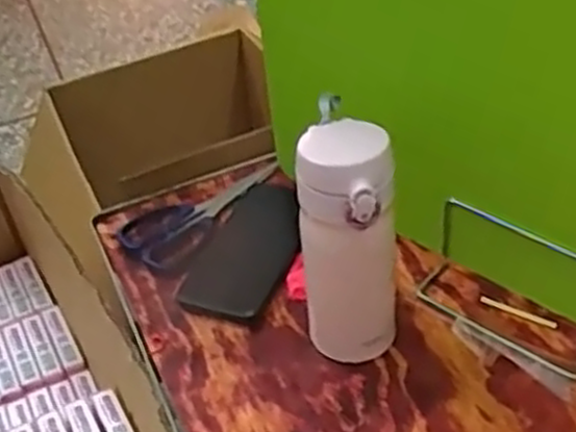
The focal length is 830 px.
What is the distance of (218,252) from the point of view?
0.74 meters

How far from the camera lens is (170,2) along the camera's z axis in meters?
2.35

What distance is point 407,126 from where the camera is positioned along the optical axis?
853mm

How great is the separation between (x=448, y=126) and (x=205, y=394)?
1.325 ft

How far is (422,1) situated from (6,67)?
148.6cm

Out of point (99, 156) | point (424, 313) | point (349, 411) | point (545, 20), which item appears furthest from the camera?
point (99, 156)

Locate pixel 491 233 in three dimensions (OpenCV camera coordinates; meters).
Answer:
(0.173, 0.015, 0.710)

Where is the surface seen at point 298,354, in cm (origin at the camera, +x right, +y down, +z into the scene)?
(0.8, 11.0, 65.4)

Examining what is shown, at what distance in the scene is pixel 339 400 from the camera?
614 millimetres

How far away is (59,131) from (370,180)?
71.8 cm

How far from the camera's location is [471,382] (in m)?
0.62

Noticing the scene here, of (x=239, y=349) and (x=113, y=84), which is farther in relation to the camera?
(x=113, y=84)

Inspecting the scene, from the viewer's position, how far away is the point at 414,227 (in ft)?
2.99

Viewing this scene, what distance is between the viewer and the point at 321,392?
2.038ft

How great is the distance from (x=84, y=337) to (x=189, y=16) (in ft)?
5.30

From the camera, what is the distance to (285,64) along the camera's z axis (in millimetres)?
750

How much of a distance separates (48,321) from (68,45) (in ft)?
4.60

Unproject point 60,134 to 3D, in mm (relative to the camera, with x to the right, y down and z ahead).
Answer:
(-315, -113, 1135)

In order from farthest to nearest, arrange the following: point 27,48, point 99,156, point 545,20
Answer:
1. point 27,48
2. point 99,156
3. point 545,20

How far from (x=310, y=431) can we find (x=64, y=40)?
1.77m

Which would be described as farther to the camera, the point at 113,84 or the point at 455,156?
the point at 113,84

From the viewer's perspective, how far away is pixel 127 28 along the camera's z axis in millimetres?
2214

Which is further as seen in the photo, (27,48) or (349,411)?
(27,48)
